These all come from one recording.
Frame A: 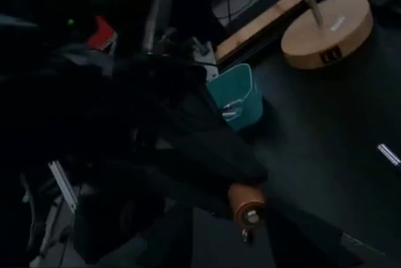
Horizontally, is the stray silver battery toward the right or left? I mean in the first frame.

right

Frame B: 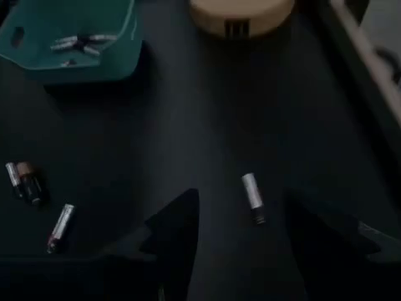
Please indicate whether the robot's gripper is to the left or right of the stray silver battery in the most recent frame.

right

